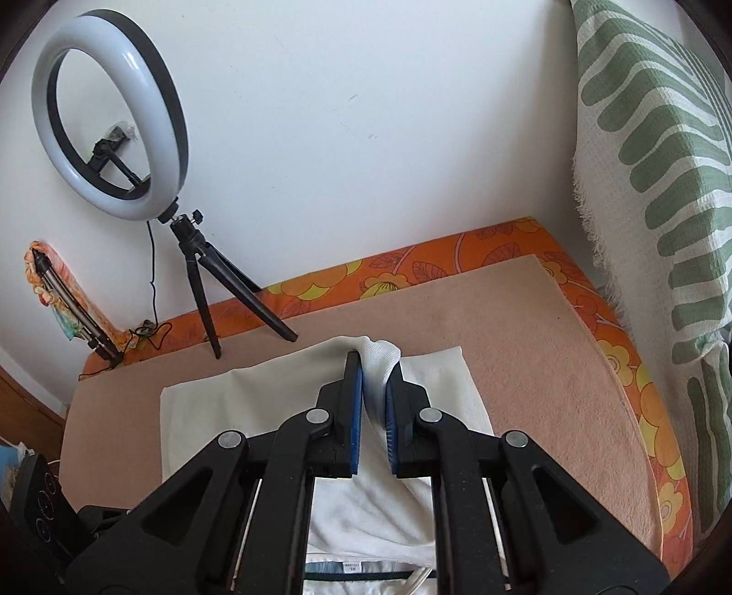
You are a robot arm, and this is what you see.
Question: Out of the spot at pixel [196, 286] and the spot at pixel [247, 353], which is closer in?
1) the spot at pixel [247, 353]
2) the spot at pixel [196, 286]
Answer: 2

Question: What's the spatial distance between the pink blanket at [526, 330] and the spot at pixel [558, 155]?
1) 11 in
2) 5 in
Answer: 1

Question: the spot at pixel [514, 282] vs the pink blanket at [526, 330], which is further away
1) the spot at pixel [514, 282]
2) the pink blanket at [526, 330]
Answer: 1

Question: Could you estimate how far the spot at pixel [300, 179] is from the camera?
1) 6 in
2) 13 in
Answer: 2

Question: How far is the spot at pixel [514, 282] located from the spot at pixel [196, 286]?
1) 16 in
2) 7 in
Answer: 1

